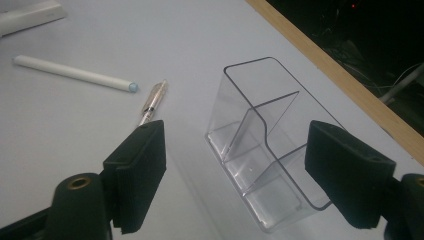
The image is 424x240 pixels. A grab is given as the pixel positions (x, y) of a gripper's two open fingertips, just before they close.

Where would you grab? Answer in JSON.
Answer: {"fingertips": [[71, 85], [84, 68]]}

